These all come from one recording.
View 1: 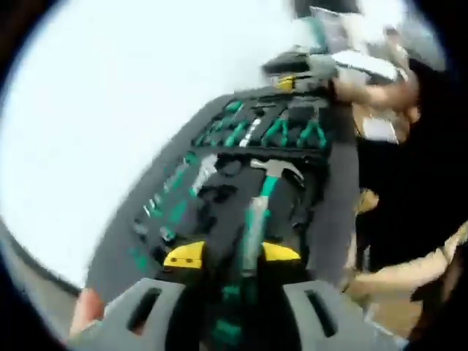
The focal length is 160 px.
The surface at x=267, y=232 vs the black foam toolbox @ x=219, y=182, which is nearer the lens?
The surface at x=267, y=232
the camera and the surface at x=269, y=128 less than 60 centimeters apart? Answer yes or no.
Yes
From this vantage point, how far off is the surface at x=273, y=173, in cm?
25.0 centimeters
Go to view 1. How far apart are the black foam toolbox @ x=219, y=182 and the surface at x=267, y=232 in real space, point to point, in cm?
13.4 centimeters
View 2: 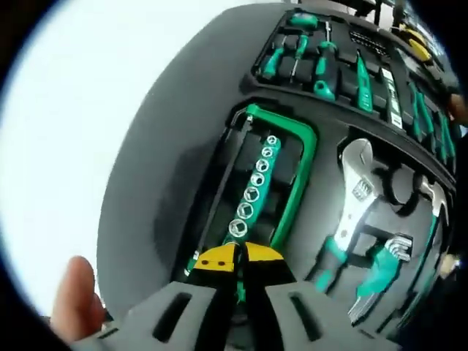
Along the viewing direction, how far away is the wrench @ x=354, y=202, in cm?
9.9 centimeters
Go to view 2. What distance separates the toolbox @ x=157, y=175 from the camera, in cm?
18.5 centimeters
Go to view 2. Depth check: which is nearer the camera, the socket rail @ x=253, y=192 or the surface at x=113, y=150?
The socket rail @ x=253, y=192
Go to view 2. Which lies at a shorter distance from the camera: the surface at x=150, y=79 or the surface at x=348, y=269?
The surface at x=348, y=269
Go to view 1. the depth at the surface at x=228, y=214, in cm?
23.3 centimeters
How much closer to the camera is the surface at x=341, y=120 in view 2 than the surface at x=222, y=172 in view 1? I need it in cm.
18.9 centimeters
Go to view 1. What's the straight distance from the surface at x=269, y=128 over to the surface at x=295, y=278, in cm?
32.8 centimeters
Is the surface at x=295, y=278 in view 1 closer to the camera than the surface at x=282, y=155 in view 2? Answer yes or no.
Yes
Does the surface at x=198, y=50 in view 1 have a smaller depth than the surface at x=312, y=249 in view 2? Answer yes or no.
No
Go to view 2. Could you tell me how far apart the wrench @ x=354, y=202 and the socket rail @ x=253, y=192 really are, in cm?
8.8 centimeters
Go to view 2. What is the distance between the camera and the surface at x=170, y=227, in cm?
15.9 centimeters
